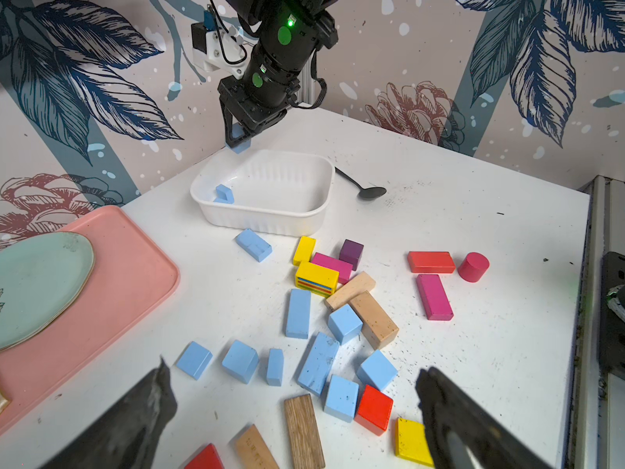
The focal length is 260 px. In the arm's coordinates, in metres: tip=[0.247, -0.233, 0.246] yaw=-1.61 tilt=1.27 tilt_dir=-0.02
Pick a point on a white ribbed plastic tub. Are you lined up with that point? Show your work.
White ribbed plastic tub: at (263, 221)
Going straight down, the gripper lands at: (303, 467)
Gap right in the image ≈ -0.056 m
Gap up in the image ≈ 0.292 m
Image right, in the arm's axes = (cos(yaw), sin(yaw)) = (cos(-1.61), sin(-1.61)) = (-0.039, -0.999)
Image up, in the arm's axes = (-sin(yaw), cos(yaw)) = (0.999, -0.039)
Move = gap right × image right + gap up × image up = -0.056 × (-0.039, -0.999) + 0.292 × (0.999, -0.039) = (0.294, 0.045) m
Target = tip + move = (0.247, -0.233) + (0.294, 0.045) = (0.541, -0.188) m
Length of the move = √(0.294² + 0.045²) = 0.297 m
Lined up (within 0.02 m)? 0.297 ≥ 0.02, so no
